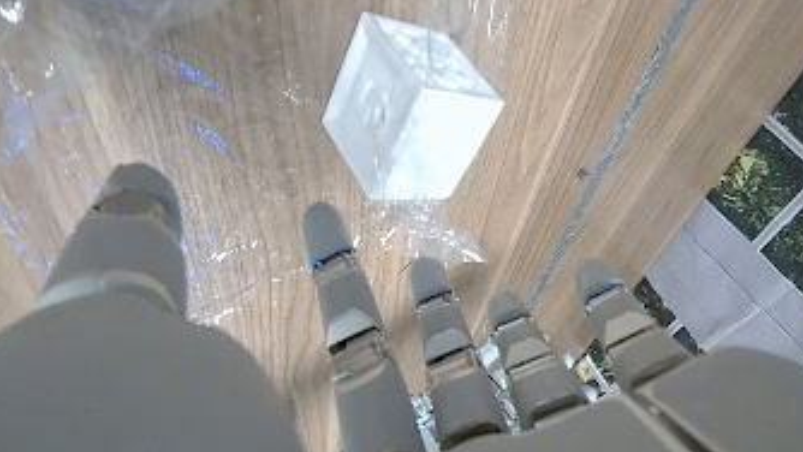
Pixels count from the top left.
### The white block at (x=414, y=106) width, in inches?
2.8 inches

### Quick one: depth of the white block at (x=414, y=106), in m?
0.217 metres

